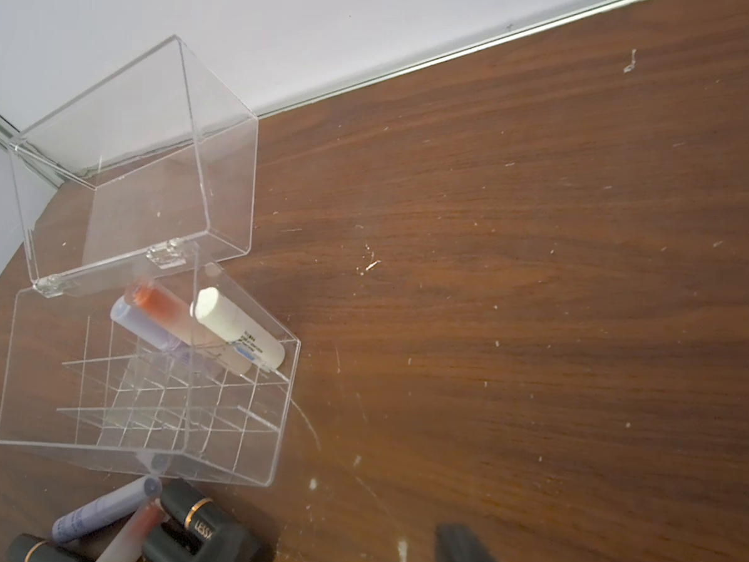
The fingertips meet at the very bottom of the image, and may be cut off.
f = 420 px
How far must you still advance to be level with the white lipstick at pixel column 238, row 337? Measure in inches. 6.1 in
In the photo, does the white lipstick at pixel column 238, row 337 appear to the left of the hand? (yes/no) Yes
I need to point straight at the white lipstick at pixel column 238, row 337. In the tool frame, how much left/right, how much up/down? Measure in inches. Left: 2.0 in / down: 1.6 in
